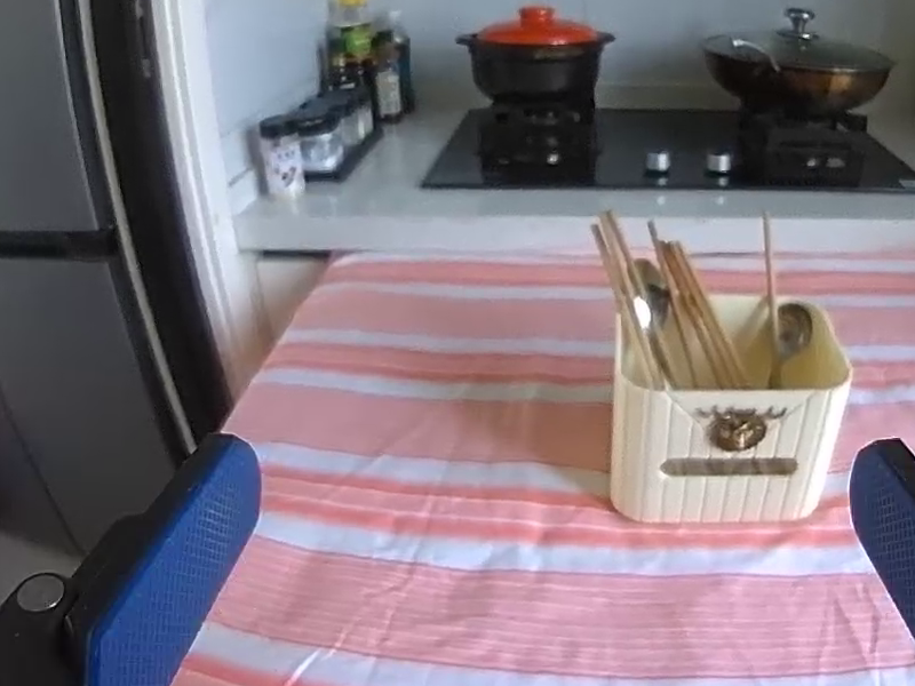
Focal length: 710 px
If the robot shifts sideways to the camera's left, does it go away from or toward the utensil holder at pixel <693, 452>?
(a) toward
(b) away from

(b) away from

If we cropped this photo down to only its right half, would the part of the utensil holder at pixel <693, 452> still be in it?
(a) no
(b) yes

(b) yes

